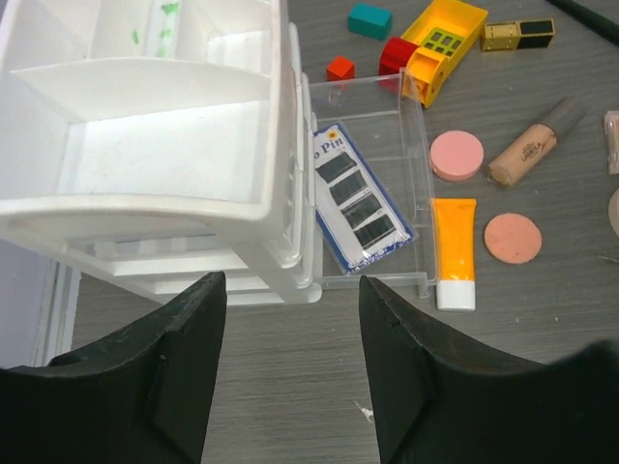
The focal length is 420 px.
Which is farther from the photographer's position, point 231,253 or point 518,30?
point 518,30

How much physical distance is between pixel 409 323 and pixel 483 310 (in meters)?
0.345

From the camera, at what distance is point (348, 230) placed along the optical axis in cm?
44.0

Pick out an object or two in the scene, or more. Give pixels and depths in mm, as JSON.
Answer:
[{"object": "white plastic drawer organiser", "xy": [129, 145], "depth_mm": 279}]

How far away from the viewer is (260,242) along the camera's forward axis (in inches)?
9.79

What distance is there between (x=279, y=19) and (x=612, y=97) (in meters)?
0.398

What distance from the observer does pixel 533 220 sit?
16.85 inches

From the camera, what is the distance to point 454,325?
0.403m

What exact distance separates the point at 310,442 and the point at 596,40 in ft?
1.781

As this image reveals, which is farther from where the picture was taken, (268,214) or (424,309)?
(424,309)

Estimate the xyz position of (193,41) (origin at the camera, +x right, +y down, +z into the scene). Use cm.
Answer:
(-7.8, -12.9, 27.9)

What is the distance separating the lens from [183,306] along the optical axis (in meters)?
0.107

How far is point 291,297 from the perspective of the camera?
1.328ft

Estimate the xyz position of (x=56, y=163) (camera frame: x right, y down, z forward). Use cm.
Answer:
(-17.2, -4.6, 27.8)

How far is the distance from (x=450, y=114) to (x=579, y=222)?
0.177 m

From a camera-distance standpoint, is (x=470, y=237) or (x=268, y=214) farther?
(x=470, y=237)

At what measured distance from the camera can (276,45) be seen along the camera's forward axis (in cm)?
26.4

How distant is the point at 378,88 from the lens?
47.0 cm
